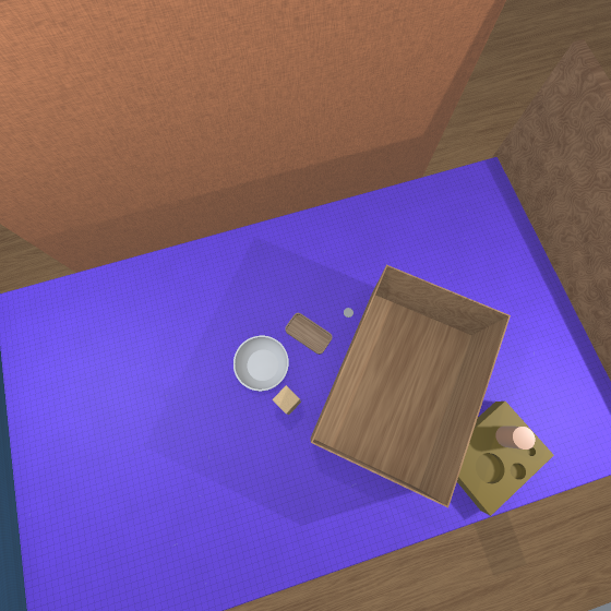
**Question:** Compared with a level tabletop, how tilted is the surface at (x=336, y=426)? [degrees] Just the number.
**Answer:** 0

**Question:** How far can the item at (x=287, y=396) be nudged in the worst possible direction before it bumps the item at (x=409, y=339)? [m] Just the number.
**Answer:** 0.045

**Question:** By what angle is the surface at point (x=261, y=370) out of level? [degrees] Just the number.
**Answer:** 0

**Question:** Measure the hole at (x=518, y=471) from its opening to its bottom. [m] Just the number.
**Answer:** 0.016

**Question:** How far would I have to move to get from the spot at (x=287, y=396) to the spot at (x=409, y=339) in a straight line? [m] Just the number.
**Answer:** 0.306

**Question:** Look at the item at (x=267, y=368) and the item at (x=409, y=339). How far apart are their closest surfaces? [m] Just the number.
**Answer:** 0.094

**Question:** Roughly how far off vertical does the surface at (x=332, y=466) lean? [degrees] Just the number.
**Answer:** 90

